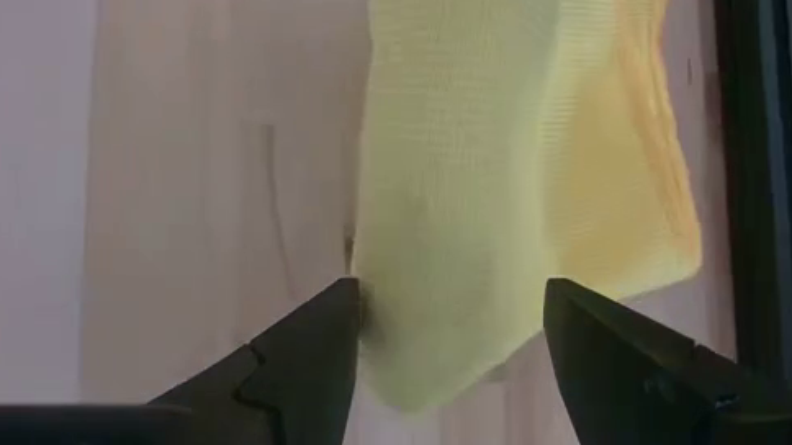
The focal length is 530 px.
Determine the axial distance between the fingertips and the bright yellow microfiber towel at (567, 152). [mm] 66 mm
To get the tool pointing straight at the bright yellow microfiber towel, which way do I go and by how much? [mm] right: 41 mm, then up: 12 mm
